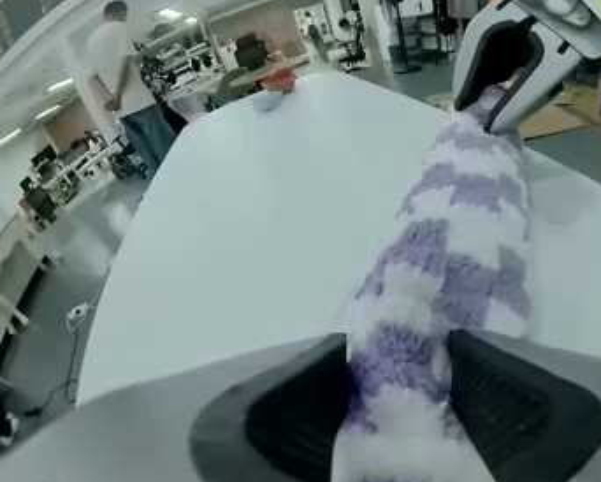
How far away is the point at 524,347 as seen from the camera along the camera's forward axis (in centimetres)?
5.6

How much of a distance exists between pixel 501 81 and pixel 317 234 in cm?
24.4

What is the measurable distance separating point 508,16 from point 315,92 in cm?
62.8

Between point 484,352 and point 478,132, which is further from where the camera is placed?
point 478,132

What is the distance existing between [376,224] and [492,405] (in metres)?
0.21

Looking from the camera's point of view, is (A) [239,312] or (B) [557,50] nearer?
(B) [557,50]

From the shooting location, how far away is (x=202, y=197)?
17.30 inches

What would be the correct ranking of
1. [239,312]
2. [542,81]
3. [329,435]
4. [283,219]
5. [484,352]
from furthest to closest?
[283,219], [239,312], [542,81], [329,435], [484,352]

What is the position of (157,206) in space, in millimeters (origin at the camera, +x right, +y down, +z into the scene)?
(-260, -55, 488)

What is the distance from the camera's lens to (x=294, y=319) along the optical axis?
222 mm

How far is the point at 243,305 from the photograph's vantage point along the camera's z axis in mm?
255

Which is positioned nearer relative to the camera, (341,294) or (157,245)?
(341,294)

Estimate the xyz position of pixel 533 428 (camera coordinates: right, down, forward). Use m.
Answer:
(0.048, 0.047, 0.040)

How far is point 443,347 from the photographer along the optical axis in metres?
0.09

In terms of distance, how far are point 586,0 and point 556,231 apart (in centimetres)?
19.3

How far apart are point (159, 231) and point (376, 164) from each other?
1.111 ft

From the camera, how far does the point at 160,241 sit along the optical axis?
0.39m

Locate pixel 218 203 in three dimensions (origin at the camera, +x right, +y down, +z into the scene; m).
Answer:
(-0.121, -0.053, 0.405)

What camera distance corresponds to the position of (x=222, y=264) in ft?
1.00

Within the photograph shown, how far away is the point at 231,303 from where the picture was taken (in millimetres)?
262

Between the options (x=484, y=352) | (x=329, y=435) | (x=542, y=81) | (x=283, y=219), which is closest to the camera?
(x=484, y=352)

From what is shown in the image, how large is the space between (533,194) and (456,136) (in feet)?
0.41

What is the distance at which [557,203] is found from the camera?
17.6cm
